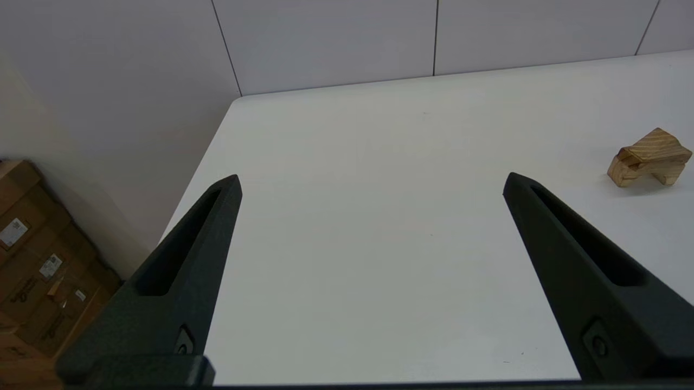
Q: The arch block at (629, 168) or the surface at (303, 165), which one's closer?
a. the arch block at (629, 168) b. the surface at (303, 165)
A: a. the arch block at (629, 168)
Q: How far is the arch block at (629, 168) located from the flat slab at (653, 158)?
a. 2.3 cm b. 1.1 cm
A: a. 2.3 cm
Q: Is the separation between the surface at (379, 180) and the camera under 20 cm?
a. Yes b. No
A: b. No
Q: how much farther is the surface at (238, 82) compared to the surface at (287, 144)
a. 3.8 cm b. 7.6 cm c. 15.4 cm
A: c. 15.4 cm
